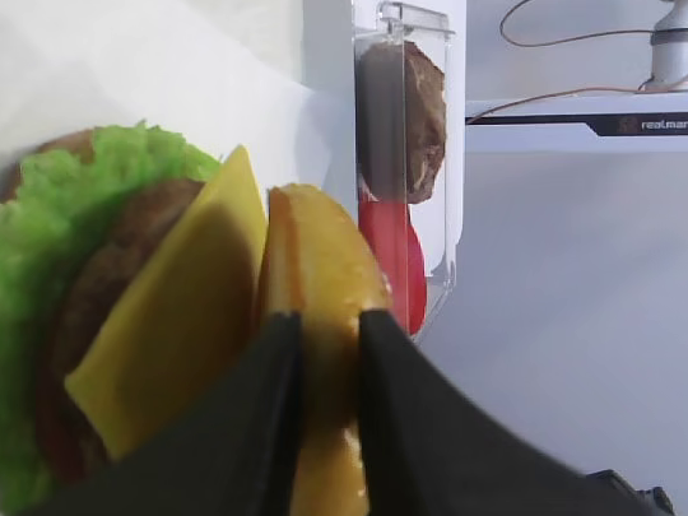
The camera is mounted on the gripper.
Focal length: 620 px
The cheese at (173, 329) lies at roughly 5.3 inches from the camera.
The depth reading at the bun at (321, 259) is 5.0 inches.
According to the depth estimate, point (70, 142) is 6.4 inches from the camera.
